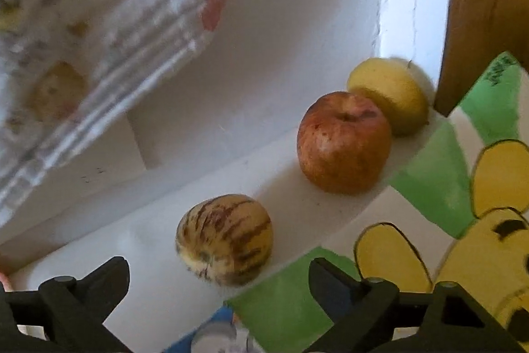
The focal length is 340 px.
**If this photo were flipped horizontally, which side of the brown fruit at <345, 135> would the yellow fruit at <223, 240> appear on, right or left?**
right

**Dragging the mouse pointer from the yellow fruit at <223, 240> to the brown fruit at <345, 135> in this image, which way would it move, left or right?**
right

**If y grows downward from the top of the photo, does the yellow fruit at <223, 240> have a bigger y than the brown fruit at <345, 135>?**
yes

